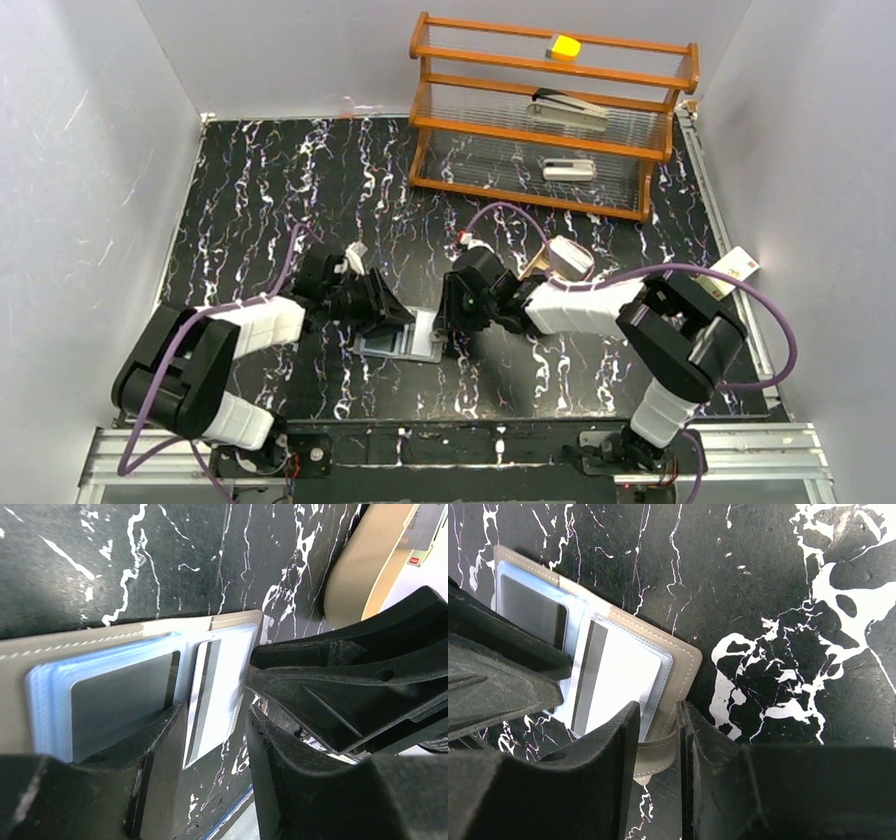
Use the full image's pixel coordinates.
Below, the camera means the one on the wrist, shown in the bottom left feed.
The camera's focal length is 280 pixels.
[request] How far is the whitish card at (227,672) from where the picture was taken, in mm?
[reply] about 179 millimeters
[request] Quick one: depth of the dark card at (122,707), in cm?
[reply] about 11.8 centimeters
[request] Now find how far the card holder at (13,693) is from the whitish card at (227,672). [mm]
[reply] about 117 millimeters
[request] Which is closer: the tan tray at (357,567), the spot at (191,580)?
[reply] the spot at (191,580)
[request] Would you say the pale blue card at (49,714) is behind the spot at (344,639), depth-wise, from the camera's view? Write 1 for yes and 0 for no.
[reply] 0
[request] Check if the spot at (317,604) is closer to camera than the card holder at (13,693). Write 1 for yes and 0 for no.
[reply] 0
